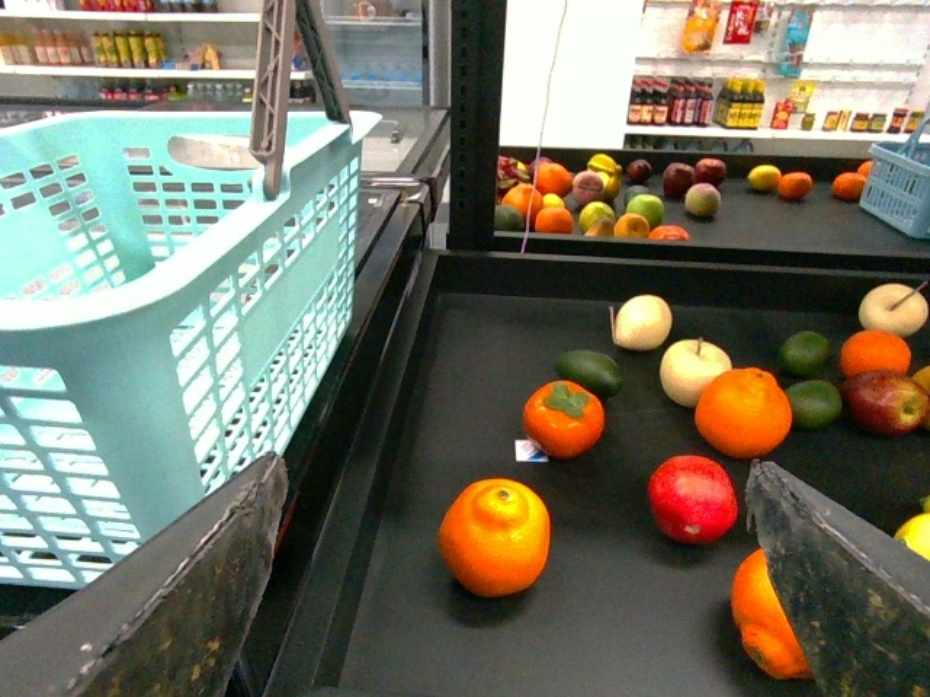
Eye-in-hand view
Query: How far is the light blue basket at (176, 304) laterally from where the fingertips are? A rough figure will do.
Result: I'd say 119 mm to the left.
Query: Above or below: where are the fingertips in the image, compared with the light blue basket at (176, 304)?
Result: In the image, the fingertips are below the light blue basket at (176, 304).
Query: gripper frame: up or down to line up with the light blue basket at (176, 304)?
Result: To aim directly at the light blue basket at (176, 304), the end effector must shift, in its own frame, down.
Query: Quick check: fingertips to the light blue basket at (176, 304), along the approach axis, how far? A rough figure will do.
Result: The light blue basket at (176, 304) is 124 mm ahead.
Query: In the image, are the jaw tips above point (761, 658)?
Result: Yes.
